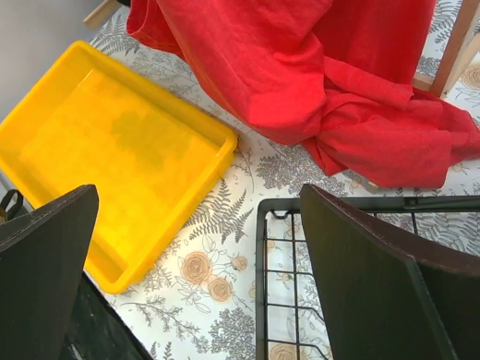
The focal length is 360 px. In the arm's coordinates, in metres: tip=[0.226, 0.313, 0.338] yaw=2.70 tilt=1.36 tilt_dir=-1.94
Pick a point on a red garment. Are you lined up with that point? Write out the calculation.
Red garment: at (297, 20)
Where the gripper would land, going straight down: (291, 283)
Error right in the image ≈ 0.051 m
Error up in the image ≈ 0.236 m
Image right, in the arm's axes = (cos(yaw), sin(yaw)) = (cos(2.70), sin(2.70)) = (-0.904, 0.427)
Image up, in the arm's axes = (-sin(yaw), cos(yaw)) = (-0.427, -0.904)
Move = error right · image right + error up · image up = 0.051 · (-0.904, 0.427) + 0.236 · (-0.427, -0.904) = (-0.147, -0.192) m
Target = tip + move = (0.226, 0.313) + (-0.147, -0.192) = (0.079, 0.121) m
Length of the move = √((-0.147)² + (-0.192)²) = 0.242 m
Lined up (within 0.02 m)? 0.242 ≥ 0.02, so no
